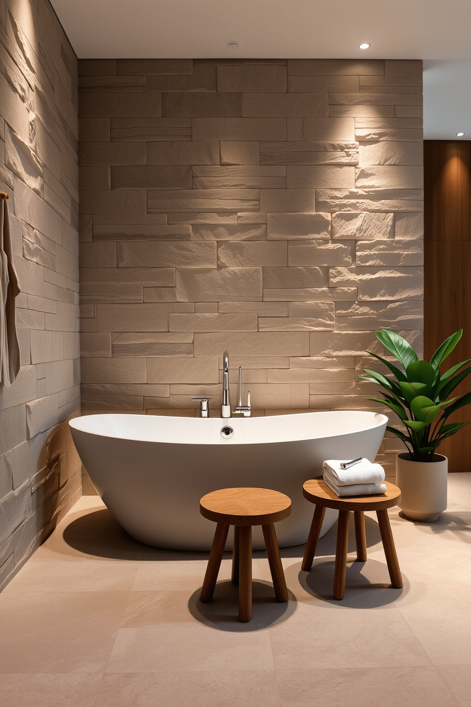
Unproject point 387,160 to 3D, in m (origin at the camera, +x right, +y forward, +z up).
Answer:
(0.99, 3.53, 1.26)

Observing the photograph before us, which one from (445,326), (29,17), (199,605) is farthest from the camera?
(445,326)

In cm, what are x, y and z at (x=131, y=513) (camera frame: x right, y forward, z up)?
(-50, 263, -78)

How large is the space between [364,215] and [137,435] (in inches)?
79.3

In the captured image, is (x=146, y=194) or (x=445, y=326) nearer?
(x=146, y=194)

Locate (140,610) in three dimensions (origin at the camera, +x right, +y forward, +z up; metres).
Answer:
(-0.37, 2.12, -1.01)

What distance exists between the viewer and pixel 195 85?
3.48 meters

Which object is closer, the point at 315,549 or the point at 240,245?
the point at 315,549

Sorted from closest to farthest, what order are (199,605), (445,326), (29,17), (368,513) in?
(199,605)
(29,17)
(368,513)
(445,326)

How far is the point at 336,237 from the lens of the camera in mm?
3523

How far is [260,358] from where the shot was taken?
3533 millimetres

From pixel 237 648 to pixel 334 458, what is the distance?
39.5 inches

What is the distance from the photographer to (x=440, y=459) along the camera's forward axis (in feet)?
10.6

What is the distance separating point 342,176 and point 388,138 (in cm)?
39

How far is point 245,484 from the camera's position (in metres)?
2.52

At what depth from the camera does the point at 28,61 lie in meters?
2.54

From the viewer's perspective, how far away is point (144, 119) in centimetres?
349

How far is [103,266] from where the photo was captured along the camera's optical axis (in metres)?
3.52

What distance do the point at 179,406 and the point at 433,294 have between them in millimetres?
2214

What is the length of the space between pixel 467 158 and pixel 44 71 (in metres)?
3.24

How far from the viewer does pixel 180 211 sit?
350 cm

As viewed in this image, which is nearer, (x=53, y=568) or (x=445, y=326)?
(x=53, y=568)

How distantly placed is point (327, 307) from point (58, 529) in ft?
6.87
